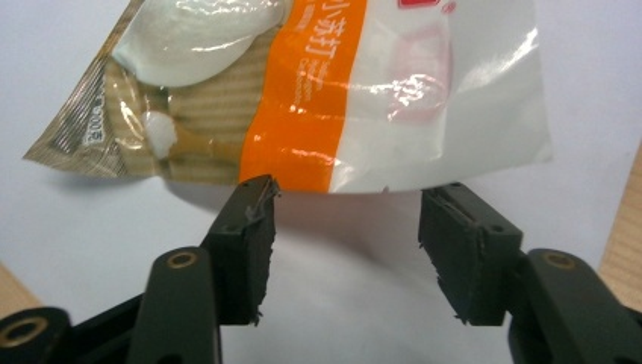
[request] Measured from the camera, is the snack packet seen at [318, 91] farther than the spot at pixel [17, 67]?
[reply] No
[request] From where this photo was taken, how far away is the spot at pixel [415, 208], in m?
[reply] 0.149 m
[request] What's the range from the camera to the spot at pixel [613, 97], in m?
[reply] 0.159 m
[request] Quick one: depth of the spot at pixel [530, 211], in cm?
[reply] 14.3 cm
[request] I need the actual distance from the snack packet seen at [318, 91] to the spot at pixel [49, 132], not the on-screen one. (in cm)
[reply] 12.8 cm
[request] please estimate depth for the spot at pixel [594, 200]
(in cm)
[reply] 14.3 cm
